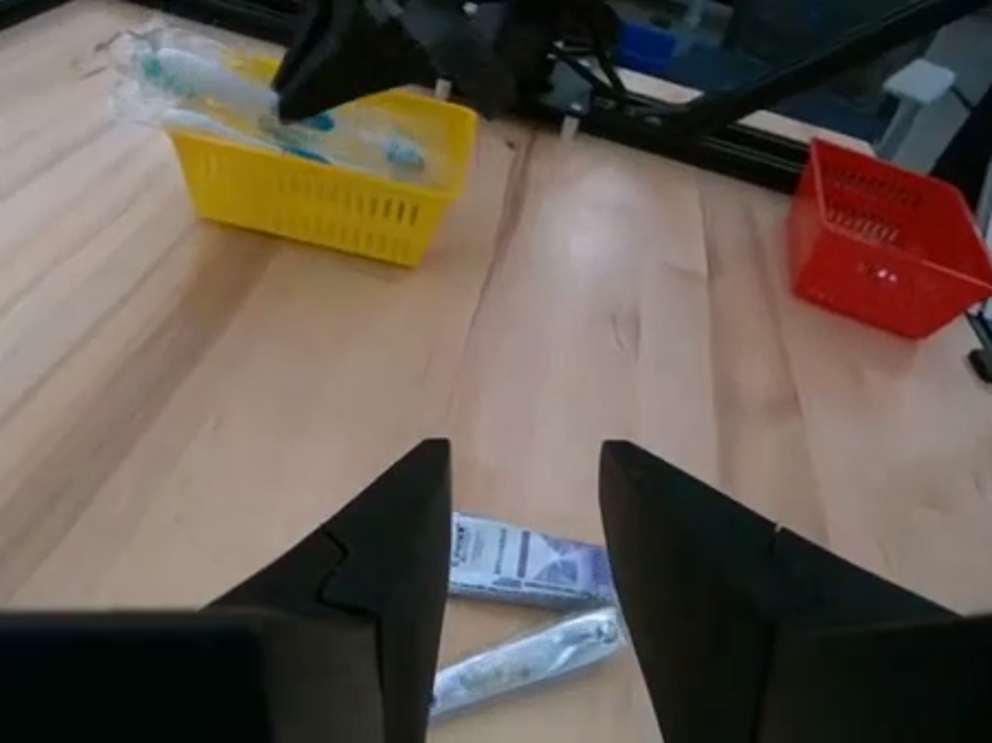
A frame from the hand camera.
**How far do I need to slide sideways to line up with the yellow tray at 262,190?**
Left: 5 inches.

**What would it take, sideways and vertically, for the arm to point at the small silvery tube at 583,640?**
Right: 1 inch; down: 5 inches.

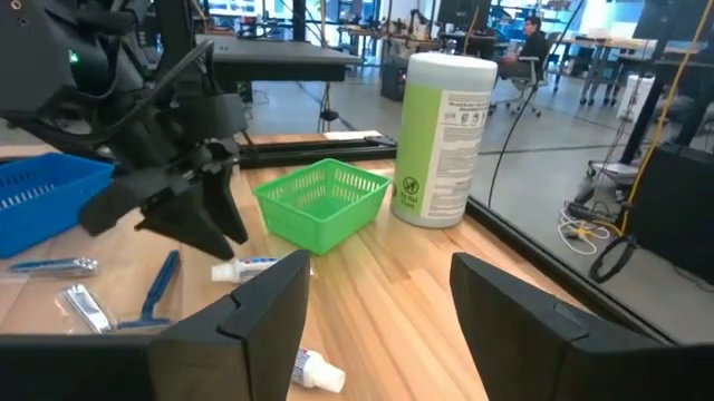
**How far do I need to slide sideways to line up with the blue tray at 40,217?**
Left: 13 inches.

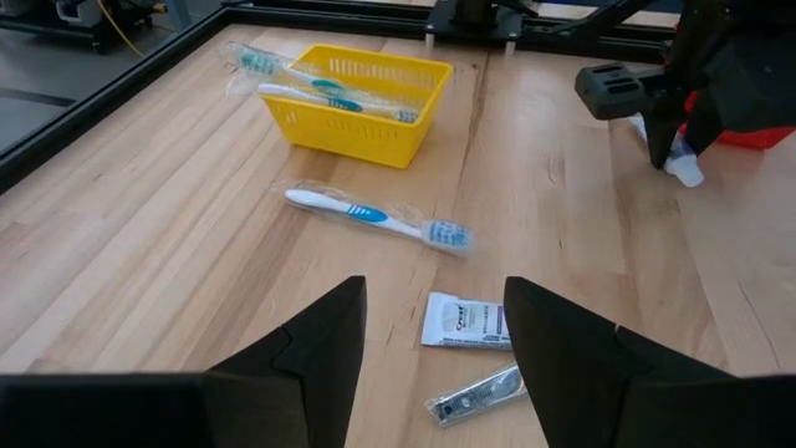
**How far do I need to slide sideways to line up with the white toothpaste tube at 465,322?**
Right: 1 inch.

